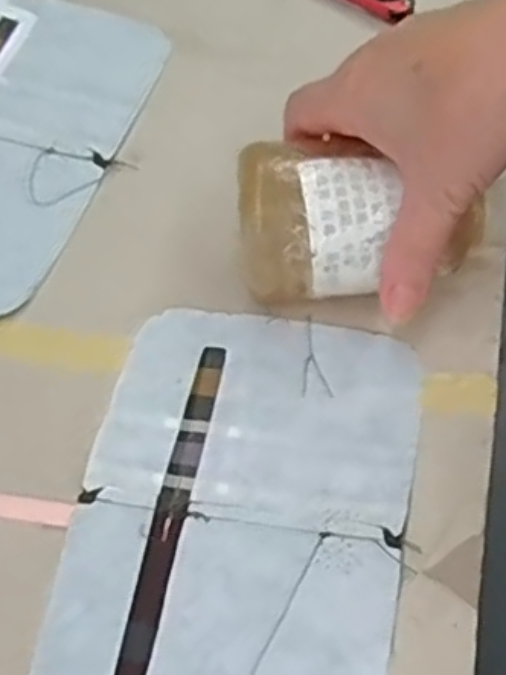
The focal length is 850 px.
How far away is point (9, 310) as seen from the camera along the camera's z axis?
406mm

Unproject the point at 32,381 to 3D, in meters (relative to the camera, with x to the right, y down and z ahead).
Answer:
(-0.096, 0.021, 0.384)

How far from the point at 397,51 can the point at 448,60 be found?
0.112 feet

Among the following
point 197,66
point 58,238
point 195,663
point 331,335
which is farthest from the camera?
point 197,66

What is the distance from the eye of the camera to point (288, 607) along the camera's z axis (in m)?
0.316

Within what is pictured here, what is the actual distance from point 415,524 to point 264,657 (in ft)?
0.254

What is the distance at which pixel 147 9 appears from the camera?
19.88 inches

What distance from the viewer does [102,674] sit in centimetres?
31.1

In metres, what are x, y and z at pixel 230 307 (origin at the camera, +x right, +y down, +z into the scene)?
(-0.009, -0.012, 0.393)

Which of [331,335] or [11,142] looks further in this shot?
[11,142]

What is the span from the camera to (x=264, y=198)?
352mm

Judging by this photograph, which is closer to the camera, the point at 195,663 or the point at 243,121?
the point at 195,663

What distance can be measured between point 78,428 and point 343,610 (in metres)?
0.137

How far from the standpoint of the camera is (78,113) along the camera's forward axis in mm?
462

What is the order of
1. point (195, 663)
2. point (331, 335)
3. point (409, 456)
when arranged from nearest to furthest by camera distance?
1. point (195, 663)
2. point (409, 456)
3. point (331, 335)

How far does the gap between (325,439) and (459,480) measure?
0.058 meters

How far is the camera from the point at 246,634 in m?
0.313

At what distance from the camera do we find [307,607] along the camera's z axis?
12.39 inches

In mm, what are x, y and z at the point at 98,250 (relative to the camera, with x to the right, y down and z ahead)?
(-72, -39, 421)

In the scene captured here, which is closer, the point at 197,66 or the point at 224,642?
the point at 224,642

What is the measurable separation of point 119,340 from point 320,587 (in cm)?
14.6

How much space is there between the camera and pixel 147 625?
0.322 metres

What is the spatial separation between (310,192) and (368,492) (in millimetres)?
122
